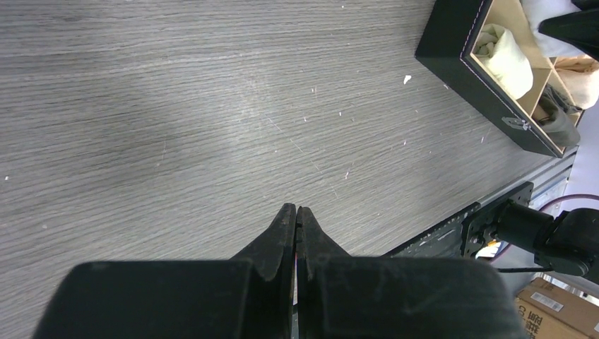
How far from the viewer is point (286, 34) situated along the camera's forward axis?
204 millimetres

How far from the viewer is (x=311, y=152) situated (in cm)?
24.6

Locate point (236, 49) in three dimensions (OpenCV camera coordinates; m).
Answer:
(-0.039, -0.076, 0.188)

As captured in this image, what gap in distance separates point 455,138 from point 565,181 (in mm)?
500

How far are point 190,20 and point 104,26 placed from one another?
0.141 ft

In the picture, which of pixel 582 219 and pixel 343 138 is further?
pixel 582 219

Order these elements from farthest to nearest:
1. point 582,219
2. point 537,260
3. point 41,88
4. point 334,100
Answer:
point 537,260 → point 582,219 → point 334,100 → point 41,88

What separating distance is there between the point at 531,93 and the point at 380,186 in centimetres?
21.2

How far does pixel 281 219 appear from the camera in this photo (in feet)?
0.382

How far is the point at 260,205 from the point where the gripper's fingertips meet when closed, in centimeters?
8.9

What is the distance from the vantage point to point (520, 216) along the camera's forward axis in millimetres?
449

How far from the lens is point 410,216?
0.354 m

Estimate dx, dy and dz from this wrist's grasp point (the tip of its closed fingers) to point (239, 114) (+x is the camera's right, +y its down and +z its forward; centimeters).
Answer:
(-3.7, -5.5, 5.3)

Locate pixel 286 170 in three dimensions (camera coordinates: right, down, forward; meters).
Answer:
(-0.010, -0.001, 0.238)

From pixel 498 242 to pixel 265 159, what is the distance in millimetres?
478

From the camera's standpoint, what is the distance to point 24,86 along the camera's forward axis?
0.140 metres

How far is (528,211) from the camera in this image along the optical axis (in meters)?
0.450

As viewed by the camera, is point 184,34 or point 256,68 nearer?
point 184,34

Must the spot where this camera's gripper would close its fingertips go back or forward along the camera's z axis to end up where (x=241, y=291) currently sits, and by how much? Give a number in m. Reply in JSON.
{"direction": "back", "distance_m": 0.114}

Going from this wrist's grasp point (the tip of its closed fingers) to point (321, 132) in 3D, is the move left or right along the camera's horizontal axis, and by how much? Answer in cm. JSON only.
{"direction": "right", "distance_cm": 2.1}

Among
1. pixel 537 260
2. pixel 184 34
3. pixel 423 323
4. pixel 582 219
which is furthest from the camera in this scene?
pixel 537 260

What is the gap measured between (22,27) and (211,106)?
0.091 m

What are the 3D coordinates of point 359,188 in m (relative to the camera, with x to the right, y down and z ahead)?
(0.058, 0.016, 0.291)

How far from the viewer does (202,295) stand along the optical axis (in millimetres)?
32

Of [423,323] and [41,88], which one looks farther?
[41,88]

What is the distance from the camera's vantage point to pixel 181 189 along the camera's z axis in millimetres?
196

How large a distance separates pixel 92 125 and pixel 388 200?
0.877ft
